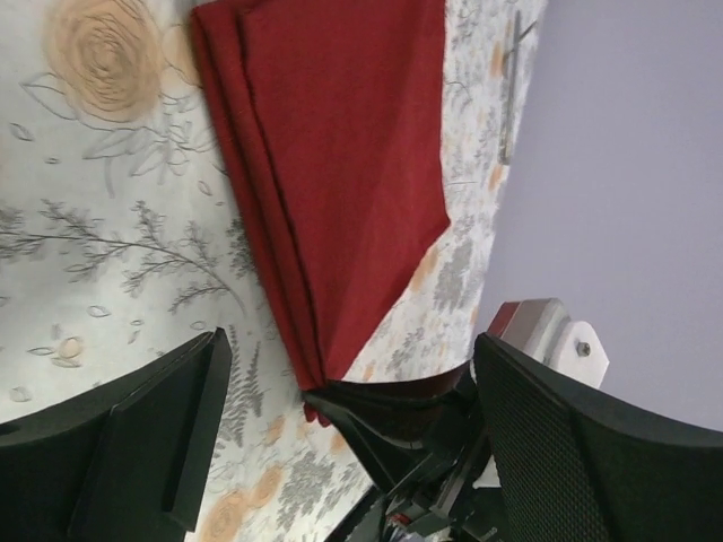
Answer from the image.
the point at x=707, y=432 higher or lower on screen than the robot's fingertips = lower
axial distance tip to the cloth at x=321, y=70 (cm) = 14.2
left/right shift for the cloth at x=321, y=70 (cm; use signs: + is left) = 1.4
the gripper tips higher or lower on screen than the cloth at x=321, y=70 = lower
